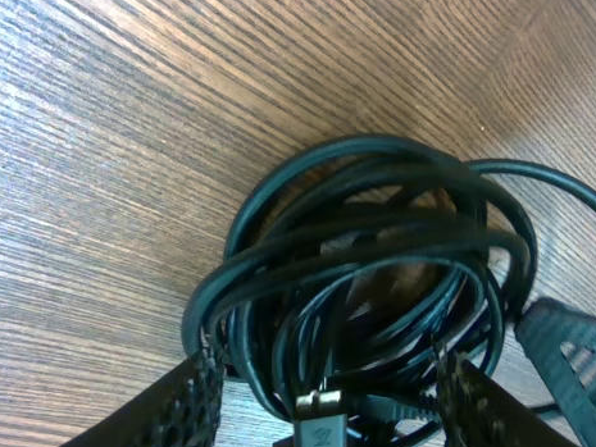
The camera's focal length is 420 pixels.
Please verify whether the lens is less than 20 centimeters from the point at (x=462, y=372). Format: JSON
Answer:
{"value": true}
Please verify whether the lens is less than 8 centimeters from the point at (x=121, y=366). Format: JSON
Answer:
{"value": false}
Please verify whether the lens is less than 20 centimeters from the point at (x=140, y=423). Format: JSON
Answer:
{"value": true}
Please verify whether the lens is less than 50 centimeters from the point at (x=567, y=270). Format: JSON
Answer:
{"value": true}
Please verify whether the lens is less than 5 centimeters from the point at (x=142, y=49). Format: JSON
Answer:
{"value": false}
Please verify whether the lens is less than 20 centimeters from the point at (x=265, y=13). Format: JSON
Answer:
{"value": true}
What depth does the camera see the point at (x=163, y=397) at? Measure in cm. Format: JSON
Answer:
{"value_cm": 7.1}
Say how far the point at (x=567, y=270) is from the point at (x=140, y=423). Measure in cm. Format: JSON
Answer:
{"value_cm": 21.5}
